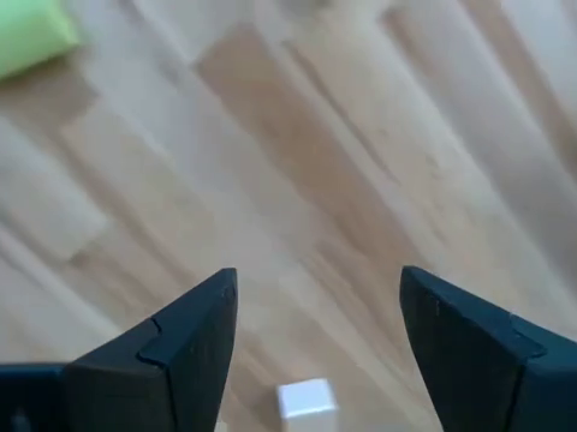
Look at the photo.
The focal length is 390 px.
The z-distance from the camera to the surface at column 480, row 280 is 0.25m.
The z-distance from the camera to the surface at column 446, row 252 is 0.24m.
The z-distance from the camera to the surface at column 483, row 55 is 0.22m.
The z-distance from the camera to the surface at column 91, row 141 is 0.20m.
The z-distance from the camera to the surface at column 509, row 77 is 0.22m.
